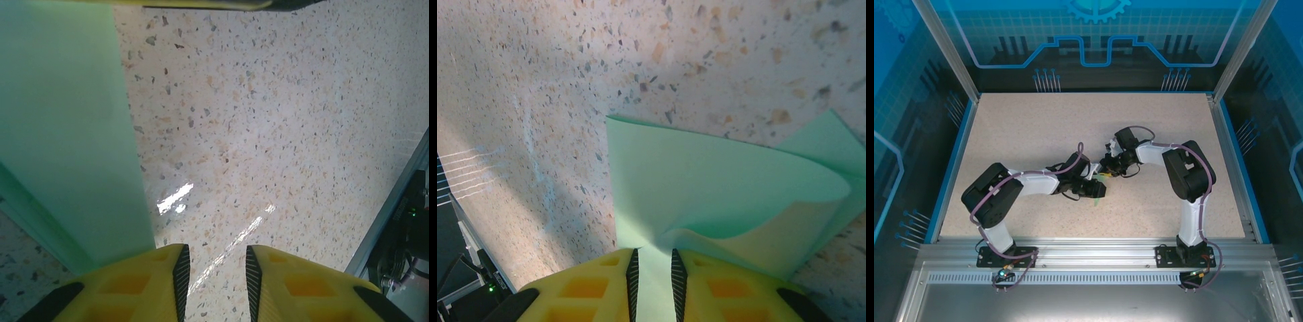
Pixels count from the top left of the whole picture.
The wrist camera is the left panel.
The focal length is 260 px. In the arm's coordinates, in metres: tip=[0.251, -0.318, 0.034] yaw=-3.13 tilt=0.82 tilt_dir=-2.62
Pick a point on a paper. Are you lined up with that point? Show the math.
Paper: pixel (67, 134)
Spot straight below the gripper: (178, 235)
Offset right in the image ≈ -0.040 m
Offset up in the image ≈ 0.043 m
Image right, in the arm's axes = (cos(yaw), sin(yaw)) = (cos(-3.13), sin(-3.13)) = (-1.000, -0.012)
Image up, in the arm's axes = (-sin(yaw), cos(yaw)) = (0.012, -1.000)
Move = offset right × image right + offset up × image up = -0.040 × (-1.000, -0.012) + 0.043 × (0.012, -1.000) = (0.041, -0.043) m
Target = tip + move = (0.251, -0.318) + (0.041, -0.043) = (0.292, -0.361) m
Length of the move = √(0.041² + (-0.043)²) = 0.059 m
Lined up (within 0.02 m)? 0.059 ≥ 0.02, so no
